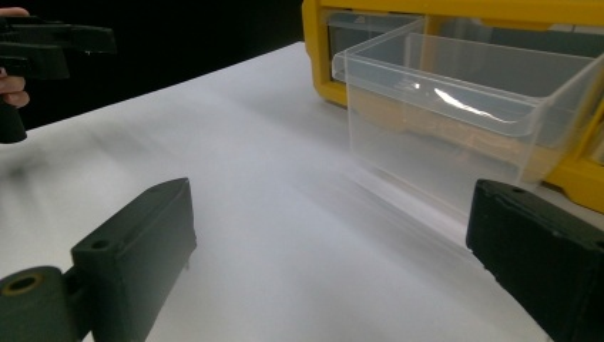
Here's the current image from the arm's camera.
**Quick sanity check: the point at (201, 324) more than 9 cm out from the camera? Answer yes or no.**
Yes.

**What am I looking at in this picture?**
It's a close view between two dark gripper fingers of a white surface holding a yellow storage unit with a see-through drawer pulled out.

**How much distance separates the camera from the point at (221, 312) in cm?**
17.5 cm.

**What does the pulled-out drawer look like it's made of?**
It looks like clear plastic.

**From the camera, how far is the drawer at (462, 107) in cm?**
14.3 cm.

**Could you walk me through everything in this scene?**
A yellow frame with clear drawers sits on a white surface, and one of the drawers is pulled out towards the camera. Two dark gripper fingers reach in from the lower left and lower right. At the upper left, part of a hand and another dark gripper-like device show against a black background.

